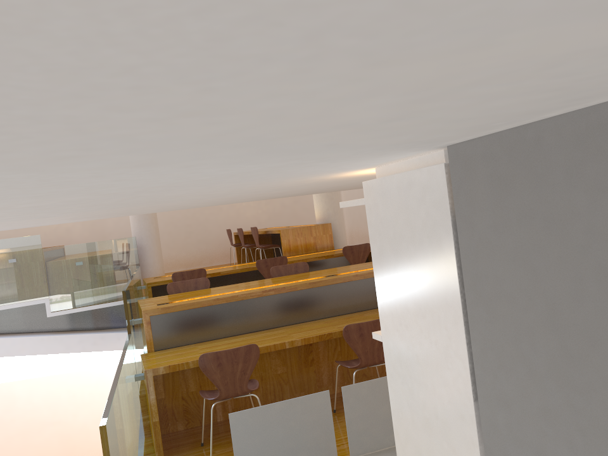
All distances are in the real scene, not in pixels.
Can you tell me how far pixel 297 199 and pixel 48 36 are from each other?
37.6 feet

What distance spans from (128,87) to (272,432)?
7.57ft

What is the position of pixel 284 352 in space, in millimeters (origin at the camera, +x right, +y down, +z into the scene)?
(-152, 976, 4407)

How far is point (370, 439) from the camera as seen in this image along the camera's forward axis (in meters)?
2.57

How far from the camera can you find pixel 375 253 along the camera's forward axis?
4.30 ft

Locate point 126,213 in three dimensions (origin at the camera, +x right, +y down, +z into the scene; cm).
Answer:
(-65, -5, 206)

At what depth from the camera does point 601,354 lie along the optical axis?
72 centimetres

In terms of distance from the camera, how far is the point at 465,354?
101 centimetres

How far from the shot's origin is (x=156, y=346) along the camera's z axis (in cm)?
414

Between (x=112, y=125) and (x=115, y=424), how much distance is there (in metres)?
2.31

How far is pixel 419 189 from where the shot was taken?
1.09 meters

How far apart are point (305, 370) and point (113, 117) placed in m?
4.23

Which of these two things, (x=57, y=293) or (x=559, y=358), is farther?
(x=57, y=293)

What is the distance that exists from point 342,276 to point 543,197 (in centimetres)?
388

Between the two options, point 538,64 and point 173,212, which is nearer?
point 538,64

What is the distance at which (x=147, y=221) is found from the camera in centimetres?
887

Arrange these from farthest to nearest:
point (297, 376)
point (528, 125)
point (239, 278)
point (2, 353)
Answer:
point (239, 278)
point (2, 353)
point (297, 376)
point (528, 125)

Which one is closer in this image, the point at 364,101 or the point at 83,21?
the point at 83,21

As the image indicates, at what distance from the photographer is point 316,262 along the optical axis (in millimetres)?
7858

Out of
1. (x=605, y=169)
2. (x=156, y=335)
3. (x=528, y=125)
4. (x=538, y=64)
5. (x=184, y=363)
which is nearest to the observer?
(x=538, y=64)

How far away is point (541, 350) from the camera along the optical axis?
0.82 metres

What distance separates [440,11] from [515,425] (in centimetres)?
81

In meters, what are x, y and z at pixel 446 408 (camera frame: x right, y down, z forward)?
(0.28, 0.35, 1.10)
